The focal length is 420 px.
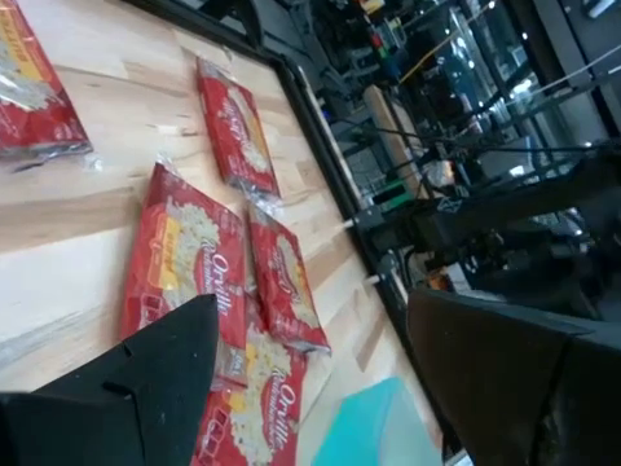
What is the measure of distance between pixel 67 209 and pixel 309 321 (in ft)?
0.858

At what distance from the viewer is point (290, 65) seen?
764mm

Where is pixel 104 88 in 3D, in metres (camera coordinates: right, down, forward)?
(-0.167, -0.117, 0.324)

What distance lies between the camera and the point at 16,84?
8.97 inches

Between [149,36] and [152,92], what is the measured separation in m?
0.077

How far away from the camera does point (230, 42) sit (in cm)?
58.1

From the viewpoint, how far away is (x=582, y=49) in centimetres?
358.9

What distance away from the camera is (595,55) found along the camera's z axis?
3561 millimetres

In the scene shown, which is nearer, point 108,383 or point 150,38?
point 108,383

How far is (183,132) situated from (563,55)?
4151 mm

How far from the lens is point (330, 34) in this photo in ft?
14.206

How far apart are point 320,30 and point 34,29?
15.083 ft

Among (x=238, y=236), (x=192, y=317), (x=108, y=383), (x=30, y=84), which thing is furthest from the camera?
(x=238, y=236)

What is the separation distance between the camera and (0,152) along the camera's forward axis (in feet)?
0.667

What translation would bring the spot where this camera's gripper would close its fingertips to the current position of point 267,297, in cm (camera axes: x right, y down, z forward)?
(-4.1, 3.9, 27.8)

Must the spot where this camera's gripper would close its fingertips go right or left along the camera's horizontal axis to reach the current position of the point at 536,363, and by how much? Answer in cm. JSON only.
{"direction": "right", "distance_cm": 3.3}

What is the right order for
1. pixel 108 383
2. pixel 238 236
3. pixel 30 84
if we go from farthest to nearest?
1. pixel 238 236
2. pixel 30 84
3. pixel 108 383

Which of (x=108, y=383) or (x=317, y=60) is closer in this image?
(x=108, y=383)

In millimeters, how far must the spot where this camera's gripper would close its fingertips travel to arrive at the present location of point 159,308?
185

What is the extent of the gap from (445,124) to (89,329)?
4.079 meters

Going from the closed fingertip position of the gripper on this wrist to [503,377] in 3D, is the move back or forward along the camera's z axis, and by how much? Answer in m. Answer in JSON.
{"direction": "back", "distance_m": 0.039}

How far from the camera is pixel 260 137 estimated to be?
0.528 m

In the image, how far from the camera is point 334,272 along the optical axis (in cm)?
62.1

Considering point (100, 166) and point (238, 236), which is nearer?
point (100, 166)

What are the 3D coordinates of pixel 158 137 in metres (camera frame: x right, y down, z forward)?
(-0.136, -0.085, 0.363)

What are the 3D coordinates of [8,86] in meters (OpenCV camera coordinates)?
(-0.172, -0.084, 0.222)

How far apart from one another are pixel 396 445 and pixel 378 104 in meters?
1.809
